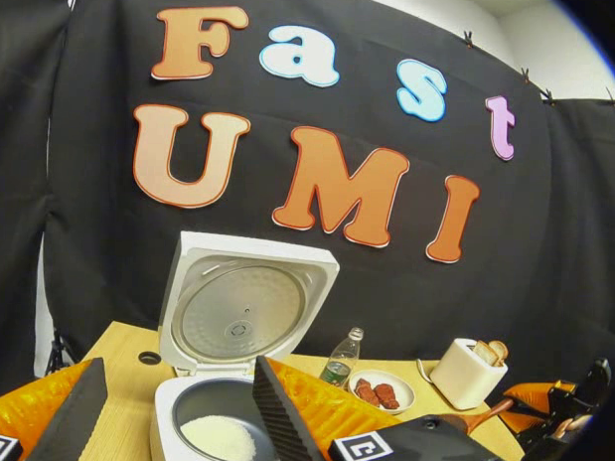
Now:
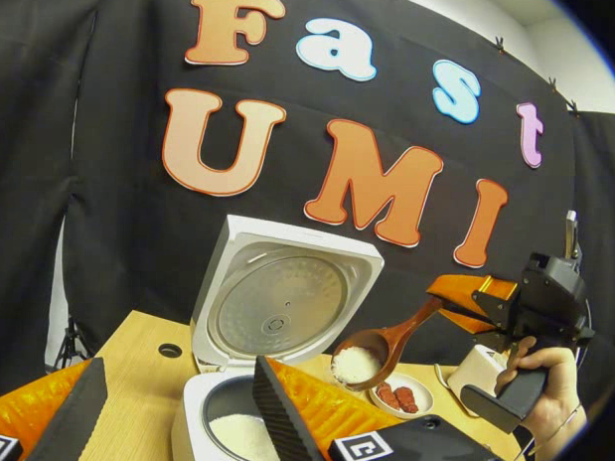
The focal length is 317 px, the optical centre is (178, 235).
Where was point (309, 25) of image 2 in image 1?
[272, 33]
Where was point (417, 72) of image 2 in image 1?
[381, 73]
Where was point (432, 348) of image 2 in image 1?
[411, 343]
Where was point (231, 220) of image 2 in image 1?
[184, 236]
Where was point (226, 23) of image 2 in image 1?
[190, 36]
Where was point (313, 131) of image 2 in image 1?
[278, 140]
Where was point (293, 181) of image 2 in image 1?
[260, 189]
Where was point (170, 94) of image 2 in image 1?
[138, 111]
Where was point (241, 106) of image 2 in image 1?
[207, 119]
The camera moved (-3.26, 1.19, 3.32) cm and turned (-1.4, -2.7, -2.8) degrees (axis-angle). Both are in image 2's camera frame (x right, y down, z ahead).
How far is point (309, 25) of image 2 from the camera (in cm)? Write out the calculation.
Match in image 1: (272, 33)
Lens distortion: too large to triangulate
Estimated depth ≈ 65.2 cm
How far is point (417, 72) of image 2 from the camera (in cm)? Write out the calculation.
Match in image 1: (381, 73)
Lens distortion: too large to triangulate
Estimated depth ≈ 59.3 cm
